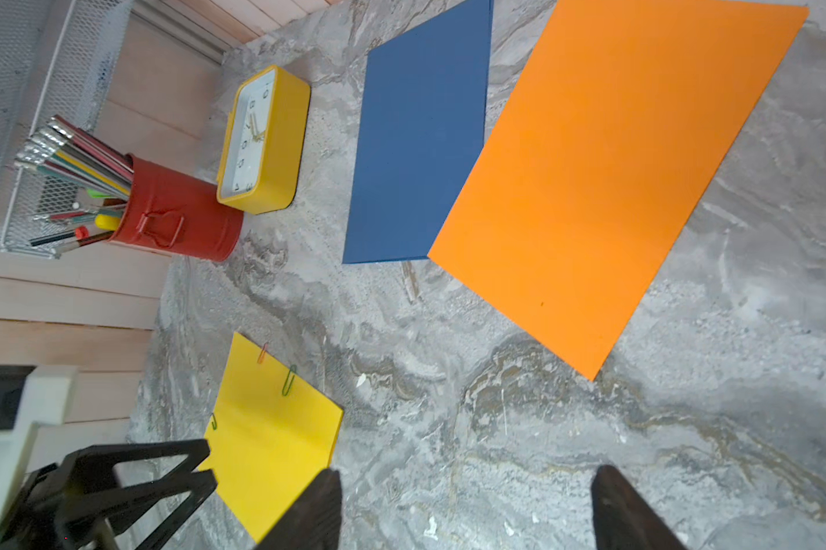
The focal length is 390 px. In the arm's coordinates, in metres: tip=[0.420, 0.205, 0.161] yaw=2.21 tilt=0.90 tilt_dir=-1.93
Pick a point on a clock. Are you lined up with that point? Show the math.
Clock: pixel (263, 140)
Spot straight below the gripper: (624, 430)
Offset right in the image ≈ -0.338 m
Offset up in the image ≈ 0.255 m
Image right, in the arm's axes = (cos(yaw), sin(yaw)) = (cos(2.21), sin(2.21)) = (-0.597, 0.803)
Image up, in the arm's axes = (-sin(yaw), cos(yaw)) = (-0.803, -0.597)
Move = offset right × image right + offset up × image up = -0.338 × (-0.597, 0.803) + 0.255 × (-0.803, -0.597) = (-0.003, -0.424) m
Goal = tip + move = (0.420, 0.205) + (-0.003, -0.424) = (0.417, -0.219) m
Length of the move = √((-0.003)² + (-0.424)²) = 0.424 m
Lined up (within 0.02 m)? 0.424 ≥ 0.02, so no
